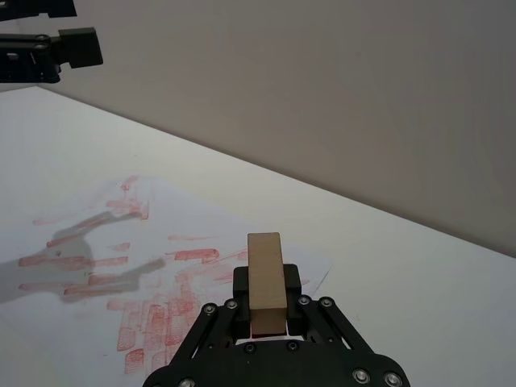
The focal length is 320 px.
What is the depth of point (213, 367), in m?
0.101
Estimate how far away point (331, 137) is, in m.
0.406
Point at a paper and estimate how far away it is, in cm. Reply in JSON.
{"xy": [108, 277], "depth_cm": 28.1}
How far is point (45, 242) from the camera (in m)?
0.313
